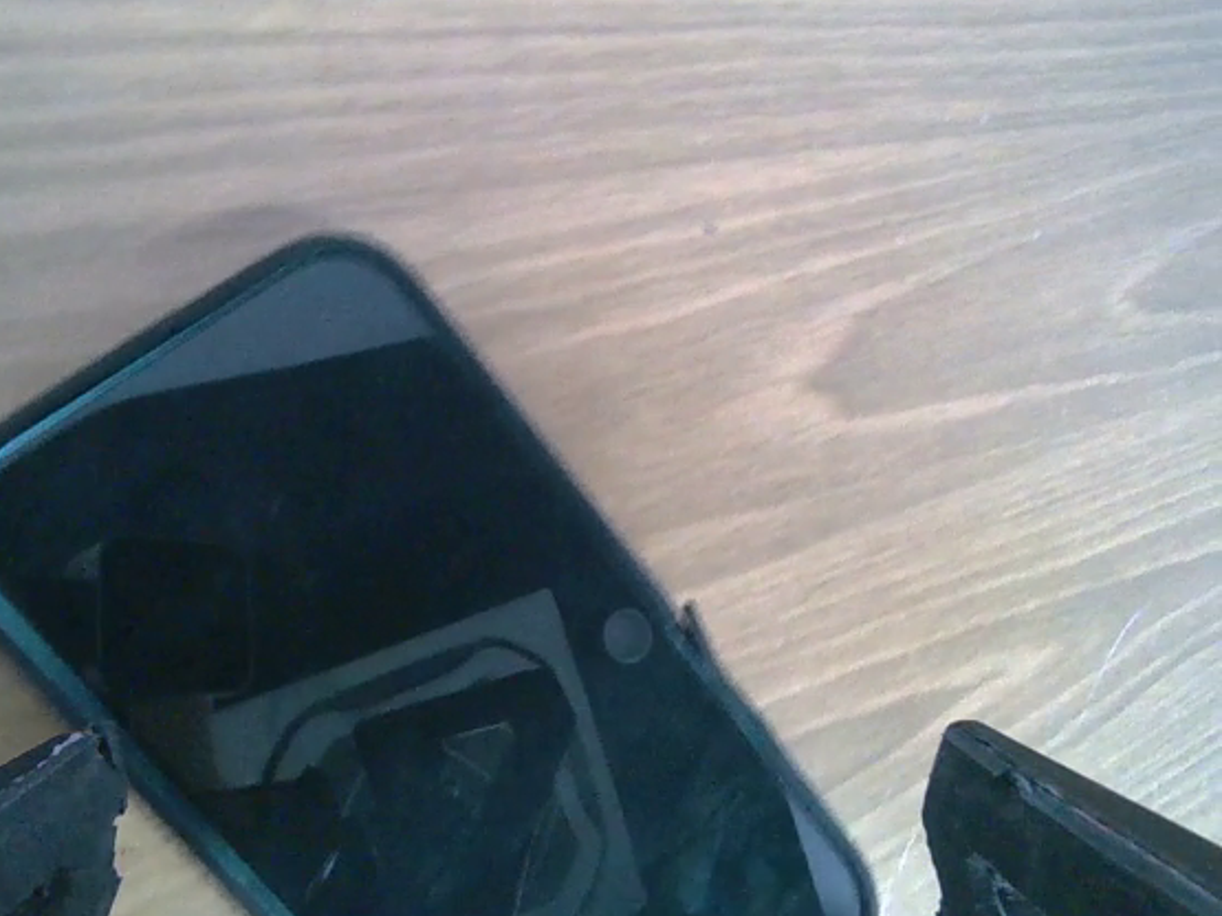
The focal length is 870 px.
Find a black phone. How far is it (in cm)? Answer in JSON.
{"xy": [280, 547], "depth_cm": 11.9}
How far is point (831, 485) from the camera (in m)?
0.17
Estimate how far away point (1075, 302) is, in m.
0.21
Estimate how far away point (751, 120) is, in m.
0.18
